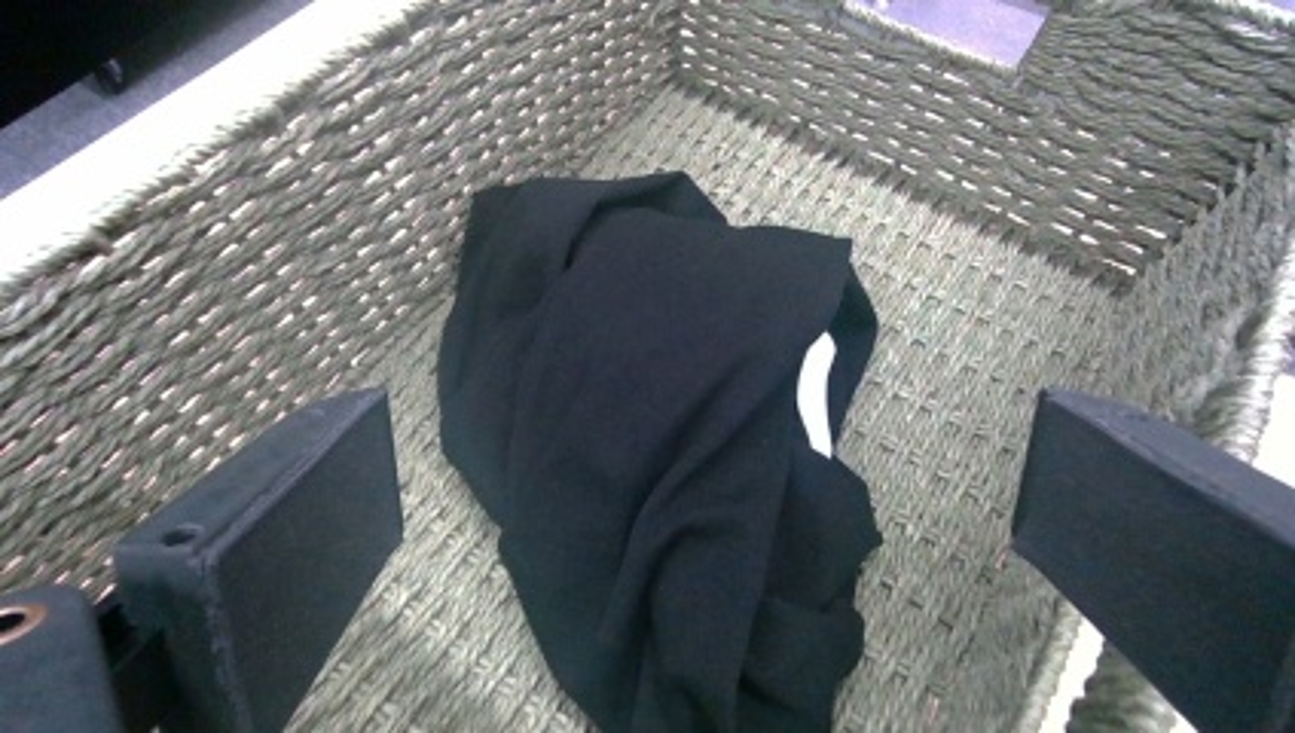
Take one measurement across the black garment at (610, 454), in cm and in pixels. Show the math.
Physical span ≈ 12.5 cm
Edge pixels: (451, 457), (817, 452)
Apparent span = √((817 − 451)² + (457 − 452)²) = 366 px
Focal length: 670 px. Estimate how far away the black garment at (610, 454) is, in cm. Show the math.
Distance = focal length × physical span / apparent span = 670 × 12.5 / 366 = 22.9 cm
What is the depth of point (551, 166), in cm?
32.3
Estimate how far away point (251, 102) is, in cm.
19.0
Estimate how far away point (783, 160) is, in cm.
33.6
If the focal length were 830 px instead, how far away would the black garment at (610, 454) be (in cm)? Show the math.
Distance = focal length × physical span / apparent span = 830 × 12.5 / 366 = 28.3 cm
